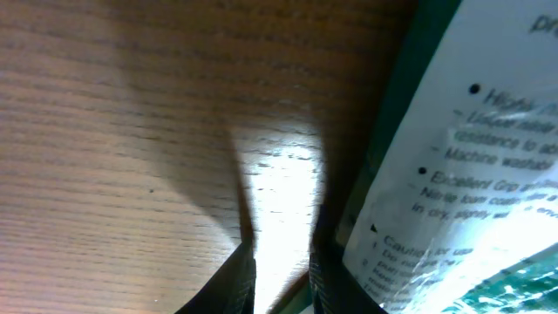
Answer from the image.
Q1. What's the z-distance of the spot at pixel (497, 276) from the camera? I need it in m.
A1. 0.090

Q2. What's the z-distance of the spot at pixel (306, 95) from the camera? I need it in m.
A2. 0.061

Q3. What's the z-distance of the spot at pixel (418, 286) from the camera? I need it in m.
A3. 0.080

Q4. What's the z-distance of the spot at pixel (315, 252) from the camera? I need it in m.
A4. 0.086

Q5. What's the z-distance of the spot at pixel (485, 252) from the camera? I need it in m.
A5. 0.076

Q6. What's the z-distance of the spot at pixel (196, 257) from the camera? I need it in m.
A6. 0.097

